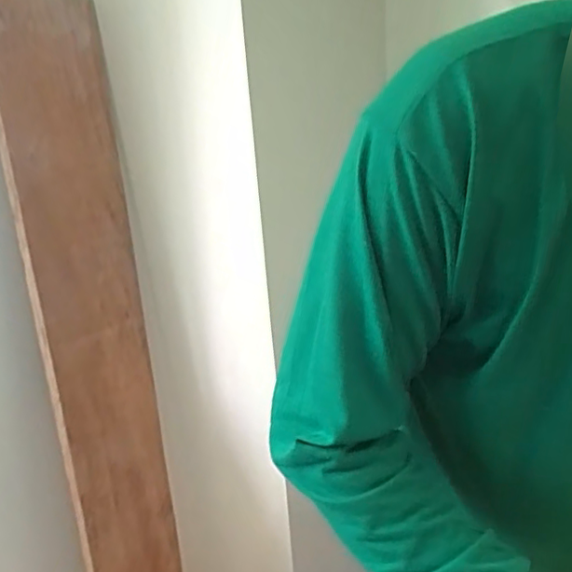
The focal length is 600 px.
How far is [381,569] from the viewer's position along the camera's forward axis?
1.473 ft

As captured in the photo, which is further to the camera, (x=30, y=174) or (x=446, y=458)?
(x=30, y=174)

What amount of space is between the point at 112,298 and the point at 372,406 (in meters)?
0.820

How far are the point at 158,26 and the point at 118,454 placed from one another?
2.620 feet

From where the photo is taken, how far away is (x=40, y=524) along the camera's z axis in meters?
1.022

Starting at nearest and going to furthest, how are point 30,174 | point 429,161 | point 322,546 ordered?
1. point 429,161
2. point 30,174
3. point 322,546

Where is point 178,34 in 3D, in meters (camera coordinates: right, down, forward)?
(-0.190, -0.451, 1.142)

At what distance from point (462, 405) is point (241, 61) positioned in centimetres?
76.6

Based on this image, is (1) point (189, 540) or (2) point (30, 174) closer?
(2) point (30, 174)

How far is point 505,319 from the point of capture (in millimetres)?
401

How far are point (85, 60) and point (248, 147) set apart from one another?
1.001 ft

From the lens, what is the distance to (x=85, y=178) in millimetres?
1100

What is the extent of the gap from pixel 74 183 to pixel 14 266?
0.597ft

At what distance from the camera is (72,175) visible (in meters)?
1.079

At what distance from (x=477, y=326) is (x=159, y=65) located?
3.200 feet

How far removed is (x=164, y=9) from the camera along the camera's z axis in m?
1.139

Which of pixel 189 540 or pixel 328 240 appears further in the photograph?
pixel 189 540

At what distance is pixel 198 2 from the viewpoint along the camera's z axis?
108.7 centimetres

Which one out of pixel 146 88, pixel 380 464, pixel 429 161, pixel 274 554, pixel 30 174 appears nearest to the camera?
pixel 429 161

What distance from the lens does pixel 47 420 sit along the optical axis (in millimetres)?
1033

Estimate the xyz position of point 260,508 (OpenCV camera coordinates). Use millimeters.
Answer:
(-62, 556, 1485)

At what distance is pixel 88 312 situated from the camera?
43.45 inches

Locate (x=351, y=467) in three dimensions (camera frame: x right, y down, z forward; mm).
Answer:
(50, 139, 450)
